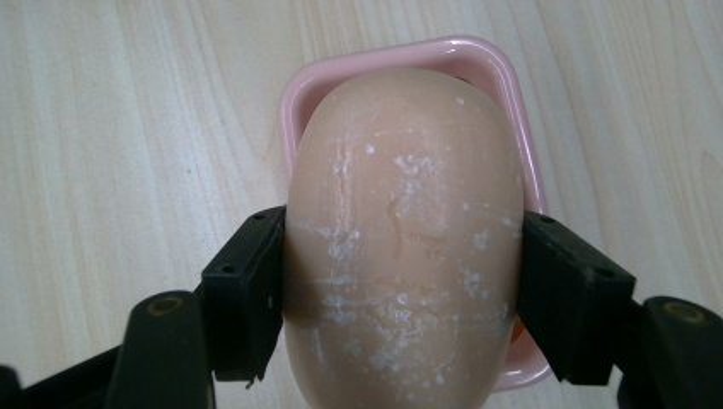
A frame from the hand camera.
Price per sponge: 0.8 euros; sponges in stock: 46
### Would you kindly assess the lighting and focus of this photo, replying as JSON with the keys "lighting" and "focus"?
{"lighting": "dim and soft", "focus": "slightly soft"}

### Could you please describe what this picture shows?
A black gripper is holding a smooth, peach-coloured oval object with white marks above a pink dish on a pale wood-grain surface.

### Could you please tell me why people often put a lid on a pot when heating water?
A lid traps heat and steam, so the water boils sooner.

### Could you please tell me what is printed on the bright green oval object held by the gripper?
The oval object is actually peach-coloured, and it has whitish scuffs rather than any visible print.

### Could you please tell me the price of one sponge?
0.8 euros

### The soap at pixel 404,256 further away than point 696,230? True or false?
False.

